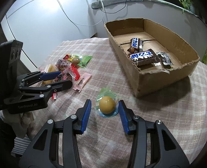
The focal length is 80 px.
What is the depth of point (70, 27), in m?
0.425
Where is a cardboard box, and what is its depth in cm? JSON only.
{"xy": [161, 77], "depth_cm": 7.7}
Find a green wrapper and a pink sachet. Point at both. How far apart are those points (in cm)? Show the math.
Green wrapper: pixel (107, 106), depth ≈ 11.0 cm
Pink sachet: pixel (82, 81), depth ≈ 16.7 cm
Gap in the image plane ≈ 6.2 cm
Depth gap = 16.7 − 11.0 = 5.7 cm
Total distance = √(gap in the image plane² + depth gap²) = √(6.2² + 5.7²) = 8.4 cm
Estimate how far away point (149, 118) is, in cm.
9.8
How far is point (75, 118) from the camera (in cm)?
7.1
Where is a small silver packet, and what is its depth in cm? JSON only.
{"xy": [164, 59], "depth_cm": 13.2}
